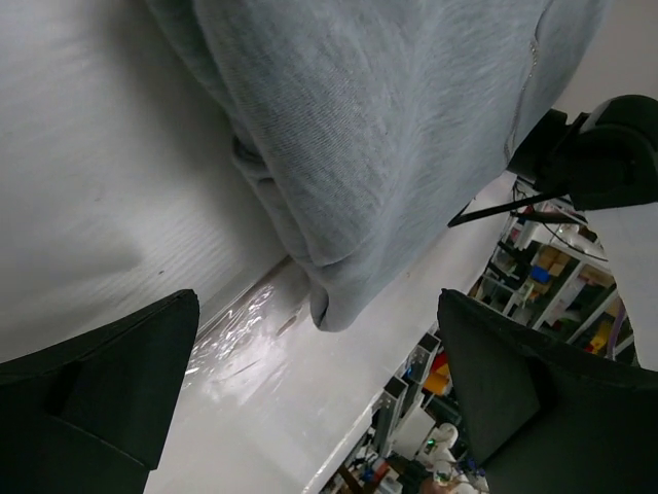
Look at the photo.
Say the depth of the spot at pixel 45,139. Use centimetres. 10.0 centimeters
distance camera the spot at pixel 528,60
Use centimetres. 21.5 centimeters
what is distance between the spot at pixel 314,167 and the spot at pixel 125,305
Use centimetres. 9.1 centimeters
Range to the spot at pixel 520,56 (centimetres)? 20.1 centimeters
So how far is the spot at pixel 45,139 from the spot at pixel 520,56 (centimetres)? 20.8 centimeters
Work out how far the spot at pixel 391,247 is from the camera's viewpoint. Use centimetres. 21.1 centimeters
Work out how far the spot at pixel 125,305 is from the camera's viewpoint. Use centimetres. 14.8 centimeters
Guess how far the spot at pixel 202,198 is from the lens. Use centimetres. 15.1 centimeters
